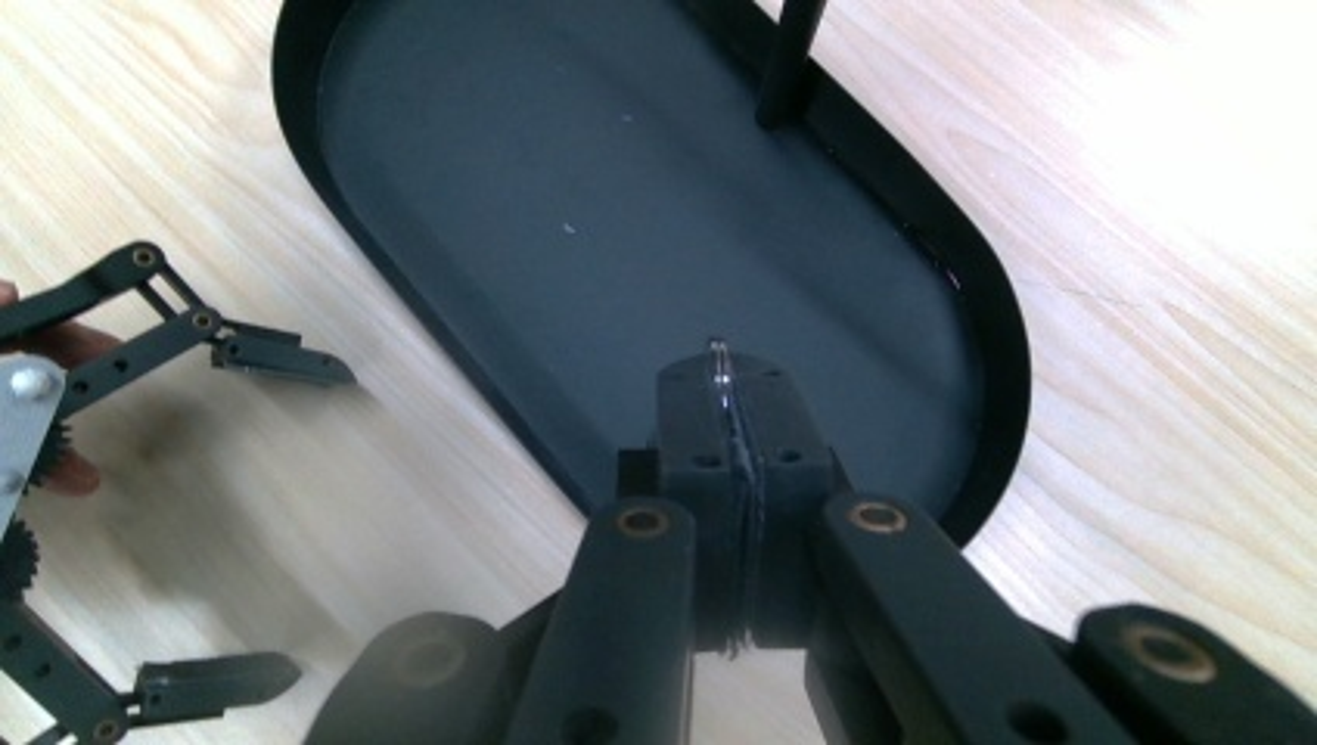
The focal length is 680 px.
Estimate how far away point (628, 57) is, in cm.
25.9
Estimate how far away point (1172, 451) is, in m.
0.235
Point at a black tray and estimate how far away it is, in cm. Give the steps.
Pixel: (597, 225)
Edge pixels: (350, 228), (1006, 283)
Span in the image = √((1006 − 350)² + (283 − 228)²) = 658 px
Real span ≈ 22.6 cm
Depth = focal length × real span / span in the image = 680 × 22.6 / 658 = 23.4 cm
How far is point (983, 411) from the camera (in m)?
0.234
